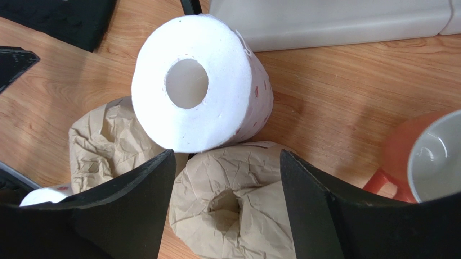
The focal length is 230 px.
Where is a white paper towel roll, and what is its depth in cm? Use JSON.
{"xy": [202, 96], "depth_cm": 19.2}
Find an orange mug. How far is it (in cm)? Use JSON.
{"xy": [423, 168], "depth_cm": 22.7}
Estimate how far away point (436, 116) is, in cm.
15.4
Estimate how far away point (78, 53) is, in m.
0.365
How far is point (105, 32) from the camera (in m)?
0.348
